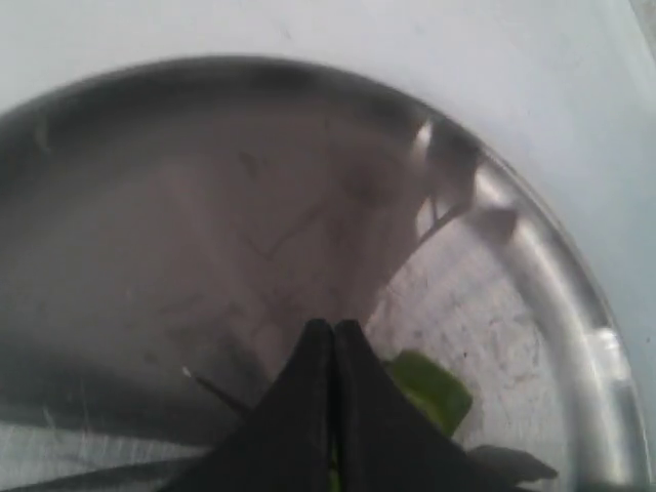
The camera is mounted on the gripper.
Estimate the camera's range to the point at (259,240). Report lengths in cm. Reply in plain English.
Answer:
From where the picture was taken, the point at (259,240) is about 17.0 cm away.
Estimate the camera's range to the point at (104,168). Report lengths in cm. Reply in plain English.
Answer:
From where the picture was taken, the point at (104,168) is about 15.2 cm away.
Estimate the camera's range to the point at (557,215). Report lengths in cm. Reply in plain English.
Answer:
From where the picture was taken, the point at (557,215) is about 23.5 cm away.
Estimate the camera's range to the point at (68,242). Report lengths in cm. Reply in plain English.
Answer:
From where the picture was taken, the point at (68,242) is about 14.3 cm away.
